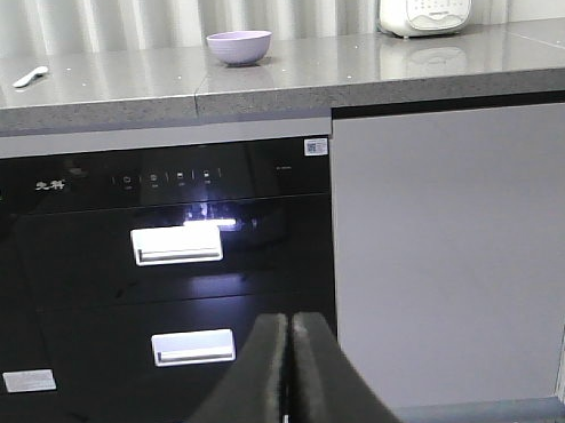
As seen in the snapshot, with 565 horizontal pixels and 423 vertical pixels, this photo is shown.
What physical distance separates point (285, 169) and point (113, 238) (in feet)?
1.128

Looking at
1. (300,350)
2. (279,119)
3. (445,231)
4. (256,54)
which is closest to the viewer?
(300,350)

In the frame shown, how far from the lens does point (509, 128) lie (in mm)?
972

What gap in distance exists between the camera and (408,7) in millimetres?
1285

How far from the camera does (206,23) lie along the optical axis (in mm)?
1511

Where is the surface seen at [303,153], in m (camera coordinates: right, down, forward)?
(0.037, -0.101, 0.992)

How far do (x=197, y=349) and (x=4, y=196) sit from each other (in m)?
0.466

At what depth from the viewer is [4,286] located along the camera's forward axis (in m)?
1.091

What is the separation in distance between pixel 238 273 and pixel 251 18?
0.754 metres

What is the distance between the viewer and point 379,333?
1.153 metres

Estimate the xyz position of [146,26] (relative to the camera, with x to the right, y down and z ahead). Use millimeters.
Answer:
(-355, -486, 1509)

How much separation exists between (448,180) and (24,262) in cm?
79.3

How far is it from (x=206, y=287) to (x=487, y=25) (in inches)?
38.34

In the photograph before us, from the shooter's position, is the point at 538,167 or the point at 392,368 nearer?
the point at 538,167

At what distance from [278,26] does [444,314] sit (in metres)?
0.865

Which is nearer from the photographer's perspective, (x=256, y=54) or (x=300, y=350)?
(x=300, y=350)

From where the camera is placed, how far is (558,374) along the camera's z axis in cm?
120.1

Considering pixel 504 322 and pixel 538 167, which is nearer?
pixel 538 167

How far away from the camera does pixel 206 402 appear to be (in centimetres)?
8.2

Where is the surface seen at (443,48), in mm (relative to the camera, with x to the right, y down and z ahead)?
(334, -339, 1182)

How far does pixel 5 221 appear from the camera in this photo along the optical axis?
1.037 metres

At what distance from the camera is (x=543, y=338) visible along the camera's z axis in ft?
3.818

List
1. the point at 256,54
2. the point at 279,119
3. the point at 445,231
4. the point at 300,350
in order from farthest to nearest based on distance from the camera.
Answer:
the point at 256,54 > the point at 445,231 > the point at 279,119 > the point at 300,350
